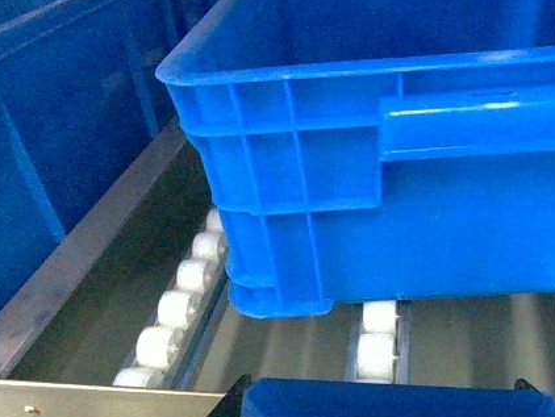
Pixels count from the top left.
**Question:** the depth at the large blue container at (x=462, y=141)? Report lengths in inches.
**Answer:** Maybe 9.4 inches.

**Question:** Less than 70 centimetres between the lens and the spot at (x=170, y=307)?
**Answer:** yes

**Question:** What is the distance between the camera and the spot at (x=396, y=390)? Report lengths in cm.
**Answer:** I'd say 6.8 centimetres.

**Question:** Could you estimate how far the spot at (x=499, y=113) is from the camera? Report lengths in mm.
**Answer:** The spot at (x=499, y=113) sits about 231 millimetres away.

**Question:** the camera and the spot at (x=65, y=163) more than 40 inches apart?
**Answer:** no

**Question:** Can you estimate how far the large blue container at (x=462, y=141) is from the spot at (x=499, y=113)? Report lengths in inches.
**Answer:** ~0.8 inches

